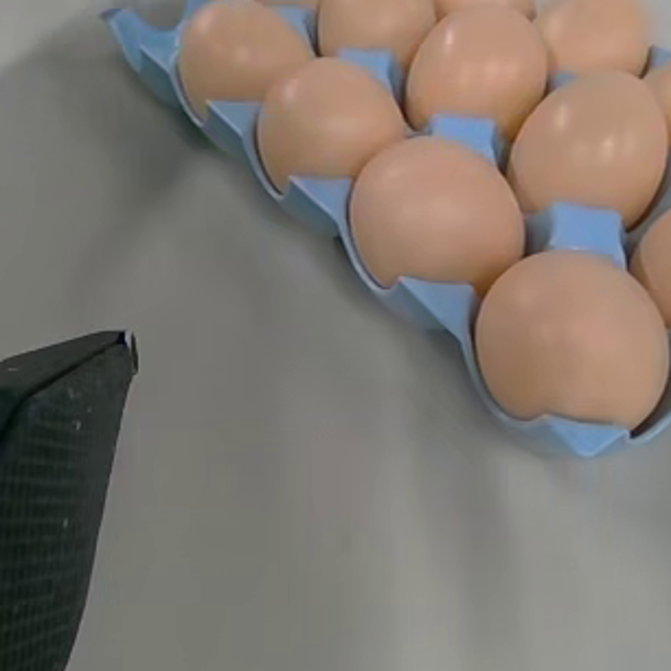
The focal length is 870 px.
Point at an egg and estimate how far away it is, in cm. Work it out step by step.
Location: (571, 334)
Edge pixels: (477, 328), (667, 346)
Apparent span = sqrt((667 - 477)^2 + (346 - 328)^2) = 191 px
Physical span: about 4.2 cm
Depth = focal length * physical span / apparent span = 870 * 4.2 / 191 = 19.1 cm
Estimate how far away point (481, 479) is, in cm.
20.3
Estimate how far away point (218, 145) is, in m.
0.281
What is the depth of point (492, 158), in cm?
23.9
